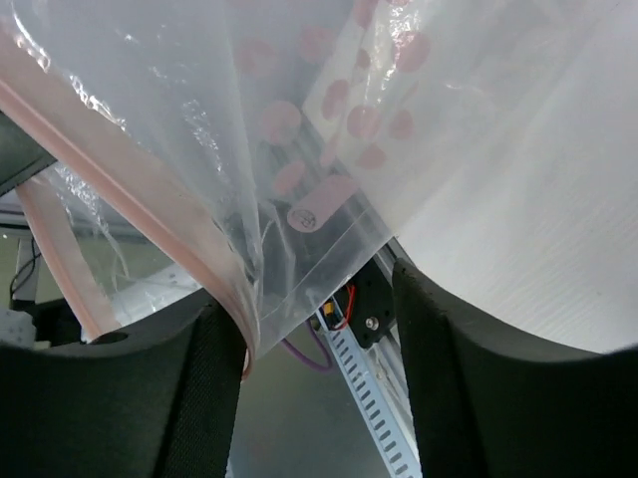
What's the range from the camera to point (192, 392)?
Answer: 9 cm.
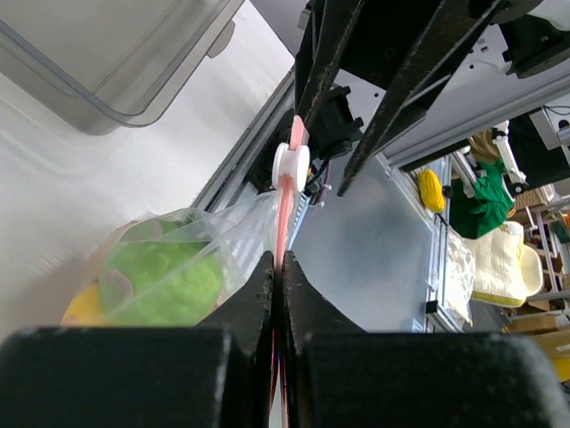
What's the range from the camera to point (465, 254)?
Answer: 134 cm.
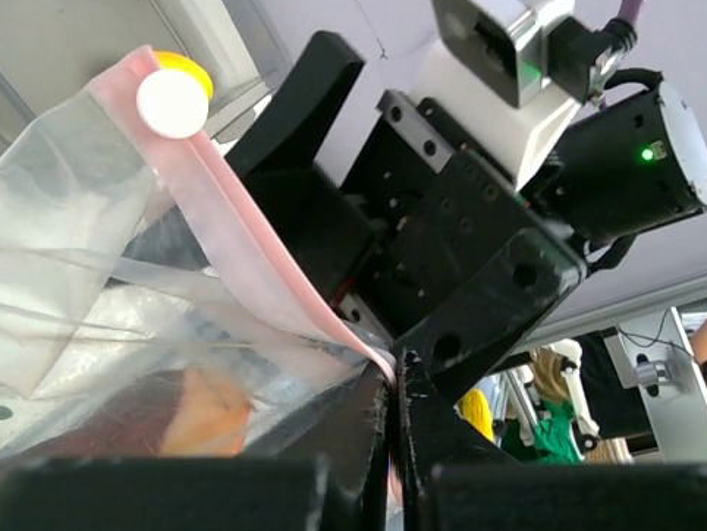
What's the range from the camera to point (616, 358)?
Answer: 102 cm.
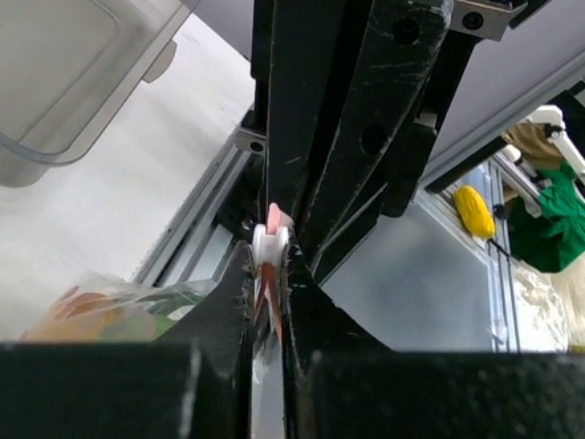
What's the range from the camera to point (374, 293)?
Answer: 72 cm.
